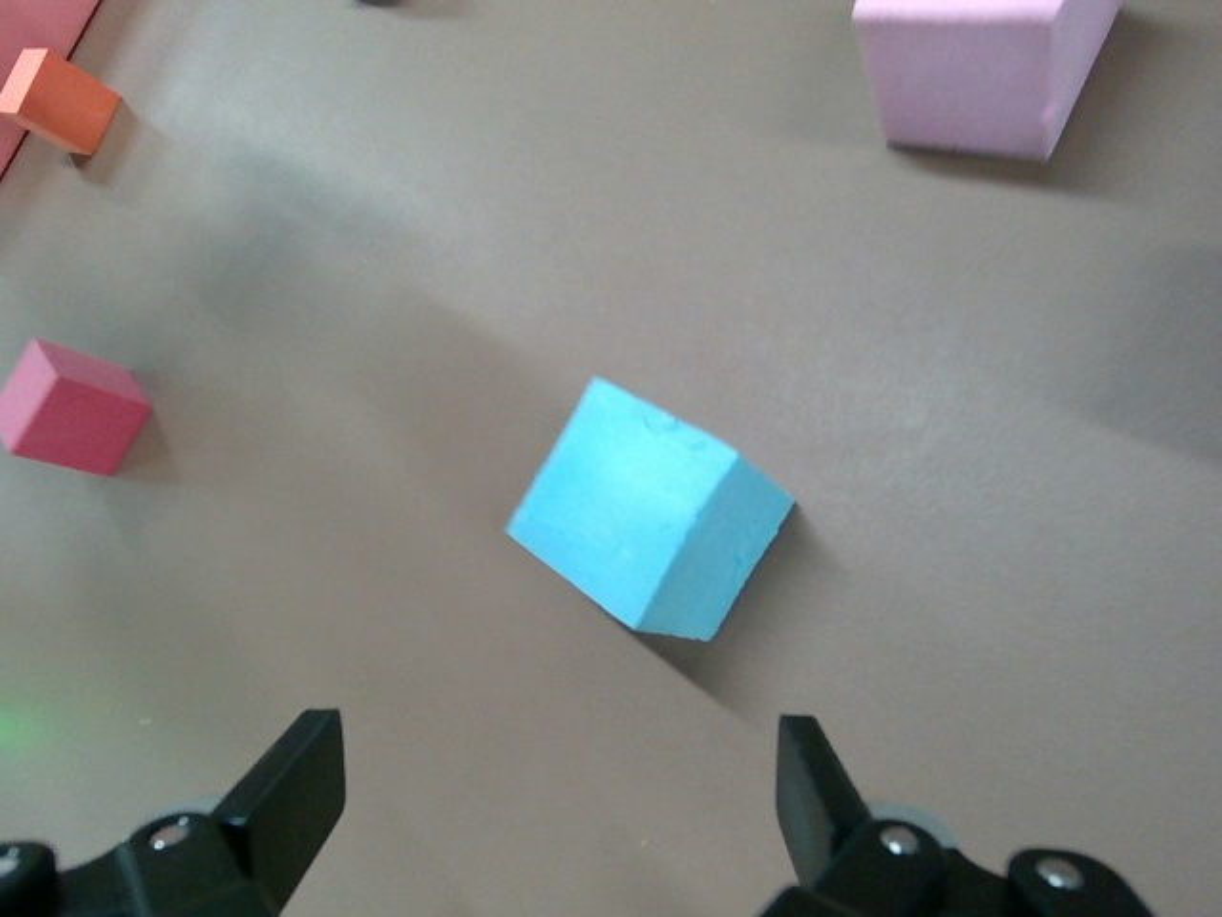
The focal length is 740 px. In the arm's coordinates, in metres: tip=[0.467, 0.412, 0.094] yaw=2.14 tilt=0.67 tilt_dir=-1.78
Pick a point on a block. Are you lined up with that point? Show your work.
Block: pixel (642, 507)
Spot straight below the gripper: (740, 724)
Offset right in the image ≈ -0.005 m
Offset up in the image ≈ 0.064 m
Image right, in the arm's axes = (cos(yaw), sin(yaw)) = (cos(2.14), sin(2.14)) = (-0.539, 0.842)
Image up, in the arm's axes = (-sin(yaw), cos(yaw)) = (-0.842, -0.539)
Move = offset right * image right + offset up * image up = -0.005 * (-0.539, 0.842) + 0.064 * (-0.842, -0.539) = (-0.051, -0.039) m
New position = tip + move = (0.467, 0.412) + (-0.051, -0.039) = (0.416, 0.373) m
Length of the move = sqrt((-0.051)^2 + (-0.039)^2) = 0.064 m
Lined up (within 0.02 m)? 0.064 >= 0.02, so no
